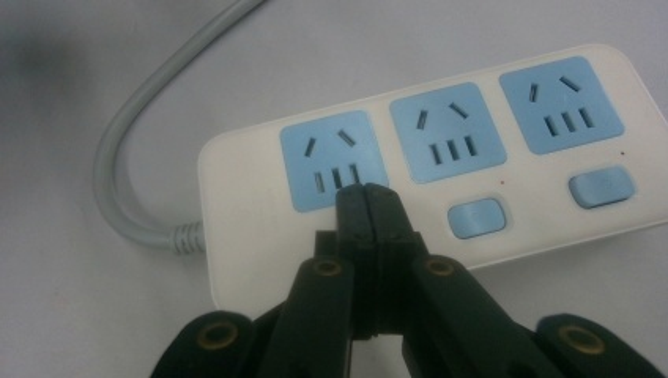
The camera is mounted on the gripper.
What distance separates the strip located at column 426, row 166 from the camera? No need to be exact. 0.12 meters.
Is the spot at column 48, row 77 or is the spot at column 475, row 240 the farther one from the camera? The spot at column 48, row 77.
The spot at column 534, row 164 is how far from the camera? No need to be exact. 0.12 meters.
Can you tell me whether the spot at column 637, row 96 or the spot at column 642, row 70 is closer to the camera? The spot at column 637, row 96.
need distance the strip located at column 426, row 166 to the spot at column 534, row 164
No need to be exact. 0.04 meters.
How much distance separates the camera from the spot at column 163, row 21? No need to be exact. 0.19 meters.
